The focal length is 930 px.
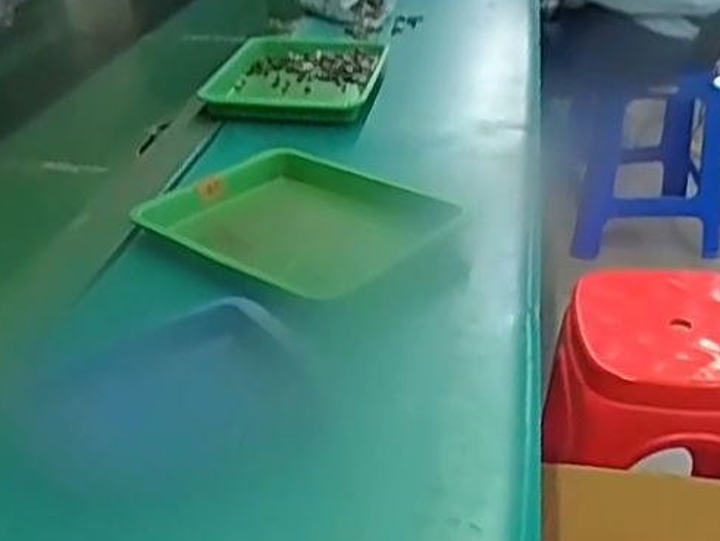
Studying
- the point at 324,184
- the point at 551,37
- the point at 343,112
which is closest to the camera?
the point at 324,184

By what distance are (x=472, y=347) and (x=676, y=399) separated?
605mm

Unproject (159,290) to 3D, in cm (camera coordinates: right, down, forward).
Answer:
(-13.0, 1.3, 60.5)

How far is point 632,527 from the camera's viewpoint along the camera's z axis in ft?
3.54

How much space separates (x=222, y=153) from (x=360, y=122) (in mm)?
148

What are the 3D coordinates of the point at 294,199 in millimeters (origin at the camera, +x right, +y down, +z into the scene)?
(-53, -58, 750)

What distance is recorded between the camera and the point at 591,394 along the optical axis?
1.09 metres

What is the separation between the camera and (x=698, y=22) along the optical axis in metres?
1.93

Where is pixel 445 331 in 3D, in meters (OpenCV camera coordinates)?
(0.053, 0.038, 0.580)

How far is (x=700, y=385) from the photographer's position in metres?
1.08

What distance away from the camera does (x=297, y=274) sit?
63.9 centimetres

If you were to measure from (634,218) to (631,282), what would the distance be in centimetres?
99.4

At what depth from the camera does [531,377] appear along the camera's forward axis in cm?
55.1

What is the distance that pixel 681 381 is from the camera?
1.08m

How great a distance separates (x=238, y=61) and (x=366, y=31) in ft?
0.71

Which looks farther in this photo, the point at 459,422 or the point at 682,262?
the point at 682,262

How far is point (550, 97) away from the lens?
94.40 inches

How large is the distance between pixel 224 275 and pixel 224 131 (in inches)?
11.25

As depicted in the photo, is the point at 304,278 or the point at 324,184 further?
the point at 324,184

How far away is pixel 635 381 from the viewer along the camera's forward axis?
108.3cm

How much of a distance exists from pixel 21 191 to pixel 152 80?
37.7 centimetres

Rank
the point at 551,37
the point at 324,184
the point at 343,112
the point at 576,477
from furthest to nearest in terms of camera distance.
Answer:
1. the point at 551,37
2. the point at 576,477
3. the point at 343,112
4. the point at 324,184
